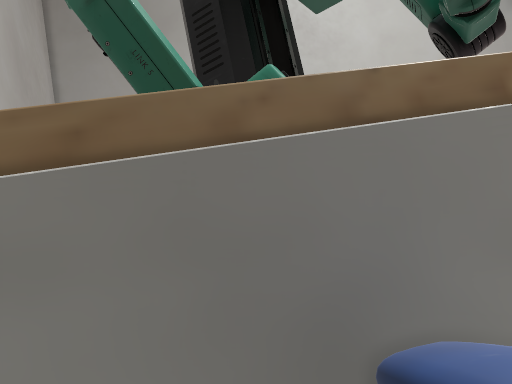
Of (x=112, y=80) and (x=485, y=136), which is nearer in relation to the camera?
(x=485, y=136)

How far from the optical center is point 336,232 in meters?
0.176

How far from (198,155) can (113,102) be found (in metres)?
0.043

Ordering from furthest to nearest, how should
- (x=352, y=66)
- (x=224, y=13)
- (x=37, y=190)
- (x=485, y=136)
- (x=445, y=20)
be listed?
(x=352, y=66) → (x=445, y=20) → (x=224, y=13) → (x=485, y=136) → (x=37, y=190)

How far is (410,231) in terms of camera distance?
18.1cm

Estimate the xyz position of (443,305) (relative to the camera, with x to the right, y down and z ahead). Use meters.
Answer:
(0.072, 0.044, 0.177)

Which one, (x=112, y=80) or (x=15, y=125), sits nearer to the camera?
(x=15, y=125)

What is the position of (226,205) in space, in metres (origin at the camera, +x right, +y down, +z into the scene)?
(-0.011, 0.005, 0.171)

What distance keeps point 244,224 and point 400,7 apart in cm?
287.0

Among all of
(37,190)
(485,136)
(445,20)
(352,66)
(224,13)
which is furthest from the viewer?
(352,66)

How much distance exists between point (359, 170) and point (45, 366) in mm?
132

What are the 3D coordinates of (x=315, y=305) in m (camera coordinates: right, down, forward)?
(0.022, 0.042, 0.169)

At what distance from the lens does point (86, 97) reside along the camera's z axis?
7.384ft

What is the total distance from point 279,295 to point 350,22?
2686mm

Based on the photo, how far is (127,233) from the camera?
16.3 cm

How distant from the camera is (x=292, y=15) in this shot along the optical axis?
255.0 cm

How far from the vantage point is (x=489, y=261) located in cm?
18.4

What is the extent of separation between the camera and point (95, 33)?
42.1 centimetres

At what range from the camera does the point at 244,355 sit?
0.161 metres

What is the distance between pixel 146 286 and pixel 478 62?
0.597ft

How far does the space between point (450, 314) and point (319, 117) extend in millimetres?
95

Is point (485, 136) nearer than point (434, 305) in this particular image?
No

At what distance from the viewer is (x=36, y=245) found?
157mm
